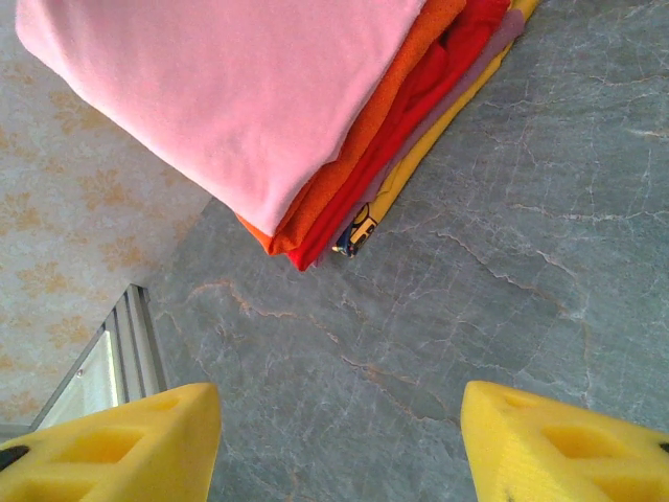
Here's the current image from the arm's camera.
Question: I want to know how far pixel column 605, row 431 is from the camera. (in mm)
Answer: Depth: 68 millimetres.

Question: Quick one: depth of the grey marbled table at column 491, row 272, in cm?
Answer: About 23 centimetres.

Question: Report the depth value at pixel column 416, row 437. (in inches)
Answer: Around 9 inches.

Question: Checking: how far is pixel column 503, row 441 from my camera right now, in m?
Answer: 0.07 metres, roughly.

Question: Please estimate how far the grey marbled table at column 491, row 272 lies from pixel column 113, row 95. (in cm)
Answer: They're about 23 centimetres apart.

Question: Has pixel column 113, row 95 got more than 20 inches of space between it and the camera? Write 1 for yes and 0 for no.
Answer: 0

